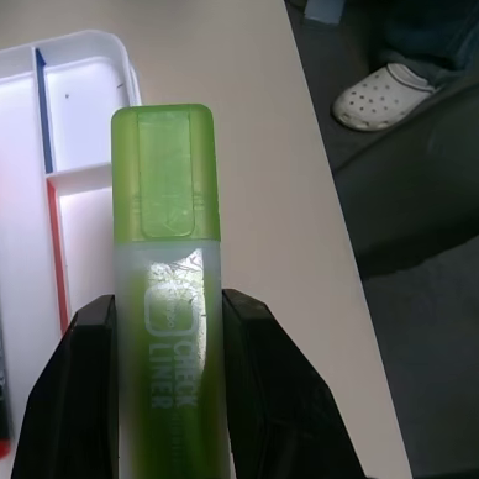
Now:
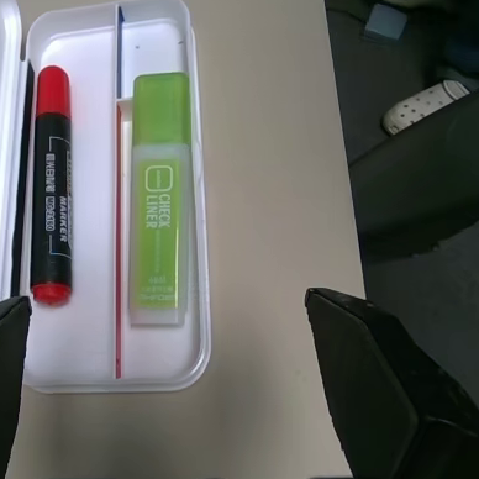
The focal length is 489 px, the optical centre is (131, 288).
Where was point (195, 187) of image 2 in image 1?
hidden
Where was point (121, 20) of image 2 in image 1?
[41, 64]
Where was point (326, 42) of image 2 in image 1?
[299, 74]
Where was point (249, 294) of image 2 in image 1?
hidden
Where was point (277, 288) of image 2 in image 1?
hidden
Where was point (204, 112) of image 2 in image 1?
hidden
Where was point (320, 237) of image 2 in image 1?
[327, 335]
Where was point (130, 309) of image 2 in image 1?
hidden
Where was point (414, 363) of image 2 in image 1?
on the gripper
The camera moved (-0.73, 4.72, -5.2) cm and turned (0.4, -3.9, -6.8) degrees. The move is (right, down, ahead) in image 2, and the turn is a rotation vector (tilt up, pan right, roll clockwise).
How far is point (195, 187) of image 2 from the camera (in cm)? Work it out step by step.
In image 1: hidden, so can't triangulate
Estimated depth: about 21.6 cm
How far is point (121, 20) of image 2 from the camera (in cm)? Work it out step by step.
In image 1: (41, 64)
Lens distortion: small
Corrected for the turn = (41, 64) rotated by (-0.4, 3.9, 6.8) degrees = (102, 63)
Parallax in y = 63 - 20 = 43 px
Pixels from centre = 63 - 288 = -225 px
Depth = (focal length * move down - pixels from centre * move ahead) / parallax = (489 * 4.72 - (-225) * (-5.2)) / 43 = (2308.08 - 1170) / 43 = 1138.08 / 43 = 26.5 cm
